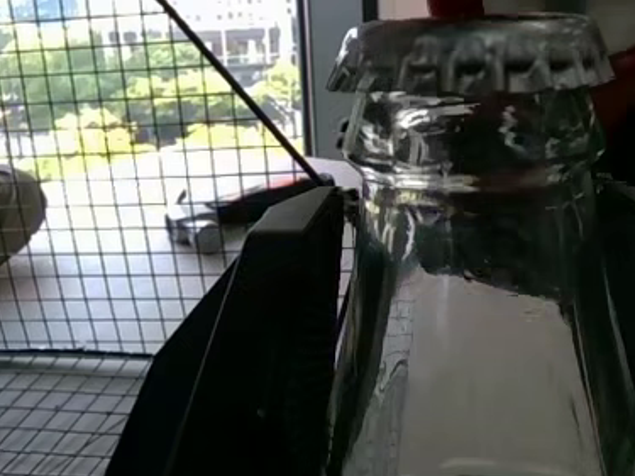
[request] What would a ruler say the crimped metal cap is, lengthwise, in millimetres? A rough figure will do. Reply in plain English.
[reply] At its longest, the crimped metal cap measures roughly 33 mm.
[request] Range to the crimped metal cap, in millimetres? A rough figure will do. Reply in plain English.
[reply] The distance between the lens and the crimped metal cap is 75 mm.
